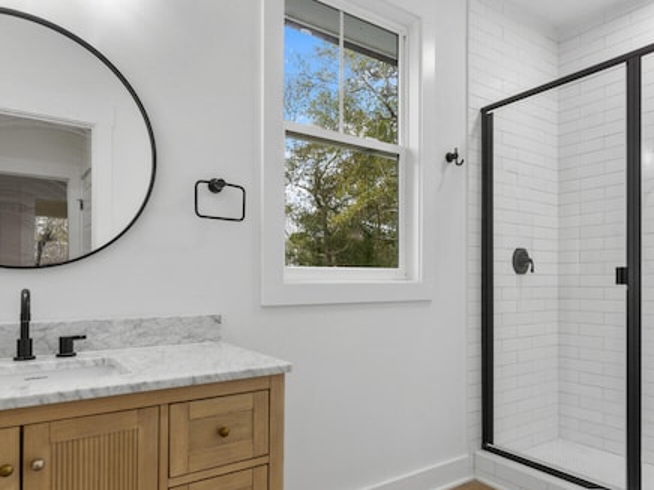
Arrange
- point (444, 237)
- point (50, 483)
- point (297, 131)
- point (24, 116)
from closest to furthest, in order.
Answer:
point (50, 483)
point (24, 116)
point (297, 131)
point (444, 237)

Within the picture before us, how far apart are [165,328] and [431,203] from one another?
1.43 meters

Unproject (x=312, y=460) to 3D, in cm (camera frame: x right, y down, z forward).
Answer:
(-6, 91, 205)

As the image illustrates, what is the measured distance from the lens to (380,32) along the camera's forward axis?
2.51 m

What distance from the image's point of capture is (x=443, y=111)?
259 cm

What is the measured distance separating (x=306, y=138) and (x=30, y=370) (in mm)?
1382

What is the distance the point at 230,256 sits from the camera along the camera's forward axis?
1.90 meters

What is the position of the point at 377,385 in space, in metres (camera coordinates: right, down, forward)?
(0.24, 0.66, 2.27)

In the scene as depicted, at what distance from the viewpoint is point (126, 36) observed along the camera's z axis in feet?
5.71

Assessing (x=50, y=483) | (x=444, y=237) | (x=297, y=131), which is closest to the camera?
(x=50, y=483)

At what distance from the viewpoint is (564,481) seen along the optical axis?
222 centimetres

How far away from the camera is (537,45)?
10.2ft

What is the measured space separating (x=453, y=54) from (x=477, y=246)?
1.02 metres

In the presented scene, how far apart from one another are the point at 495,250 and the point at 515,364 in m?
0.64

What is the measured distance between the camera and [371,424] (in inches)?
88.1

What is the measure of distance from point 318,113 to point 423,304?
1.05 metres

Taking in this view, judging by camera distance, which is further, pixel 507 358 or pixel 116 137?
pixel 507 358

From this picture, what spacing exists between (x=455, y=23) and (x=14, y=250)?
2.30m

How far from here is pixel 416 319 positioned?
243cm

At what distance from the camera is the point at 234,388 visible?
132 cm

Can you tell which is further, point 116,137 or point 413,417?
point 413,417

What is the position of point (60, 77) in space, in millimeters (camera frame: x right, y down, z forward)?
(-827, -520, 1622)

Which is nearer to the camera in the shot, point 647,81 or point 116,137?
point 116,137
